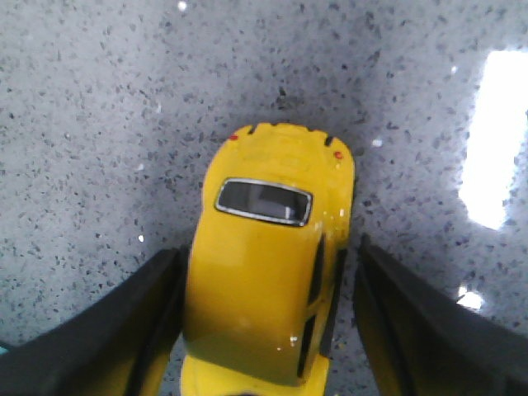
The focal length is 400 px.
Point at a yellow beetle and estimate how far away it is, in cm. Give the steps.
Location: (274, 226)
Edge pixels: (190, 252), (335, 275)
Apparent size = √((335 - 190)² + (275 - 252)²) = 147 px
Actual size ≈ 4.2 cm
Depth = focal length · actual size / apparent size = 400 · 4.2 / 147 = 11.4 cm
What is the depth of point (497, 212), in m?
0.123
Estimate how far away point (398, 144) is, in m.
0.129
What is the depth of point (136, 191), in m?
0.161
